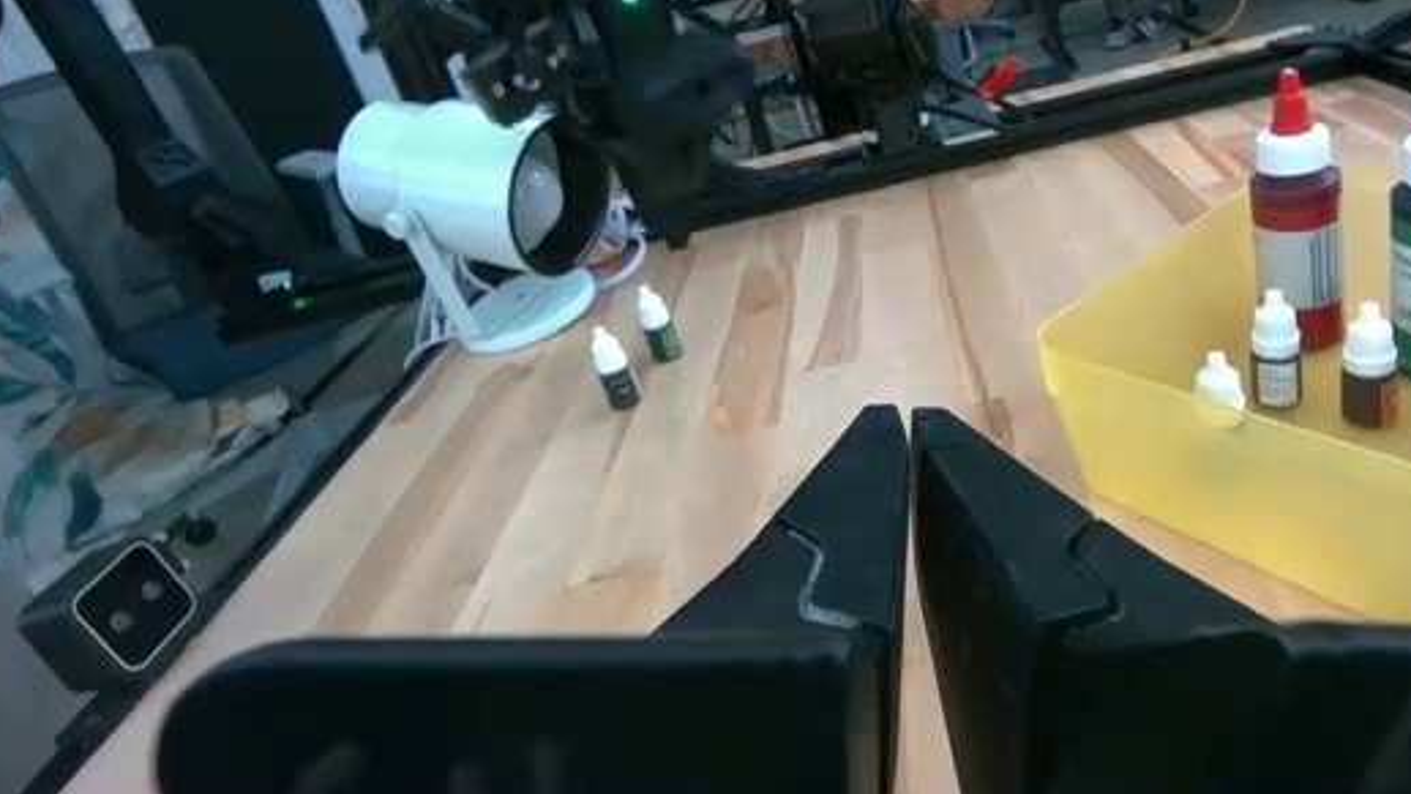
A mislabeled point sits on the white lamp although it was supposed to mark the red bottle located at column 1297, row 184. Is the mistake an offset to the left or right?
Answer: Left
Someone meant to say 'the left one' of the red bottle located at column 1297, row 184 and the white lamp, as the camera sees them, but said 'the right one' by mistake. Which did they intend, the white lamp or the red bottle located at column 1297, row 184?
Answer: The white lamp
